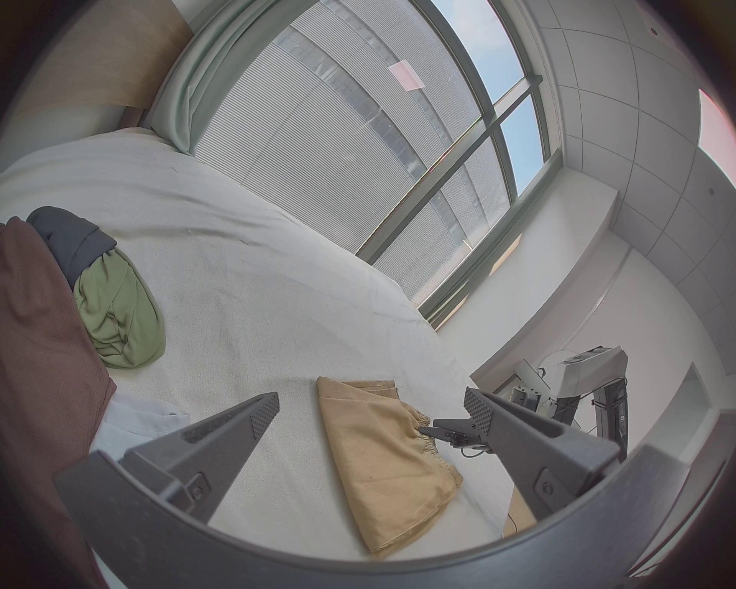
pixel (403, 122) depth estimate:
40.2 inches
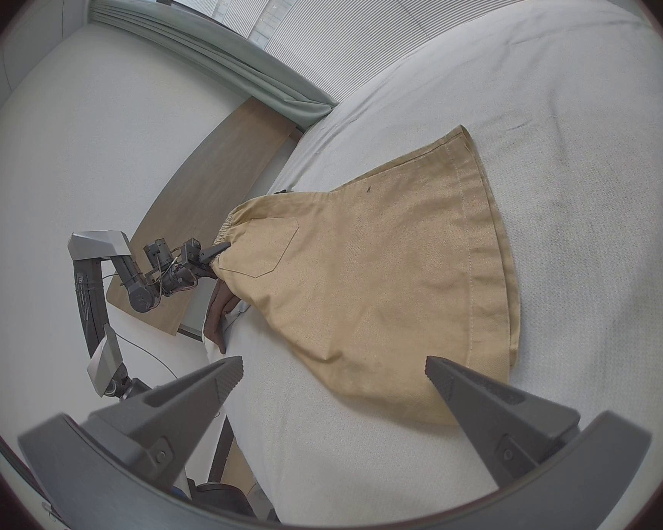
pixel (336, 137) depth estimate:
22.2 inches
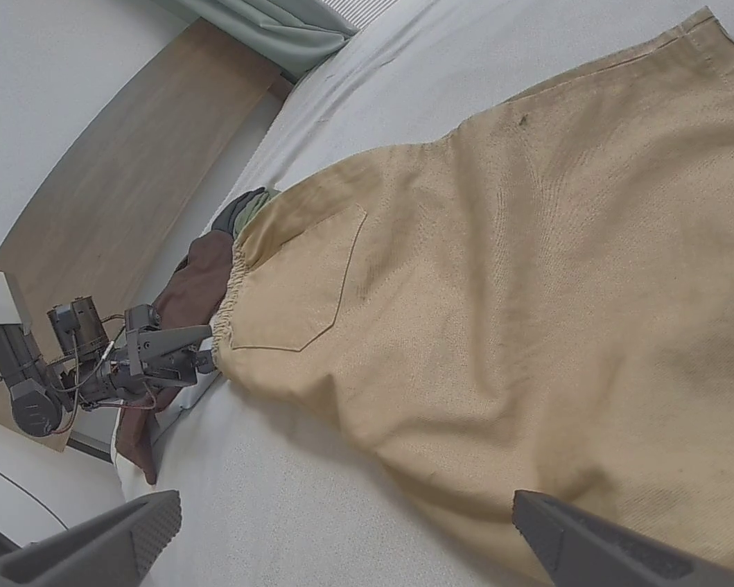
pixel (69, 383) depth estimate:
12.0 inches
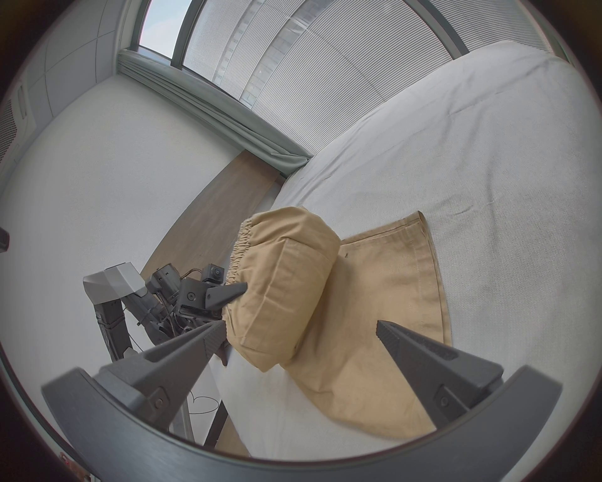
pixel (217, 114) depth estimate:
39.2 inches
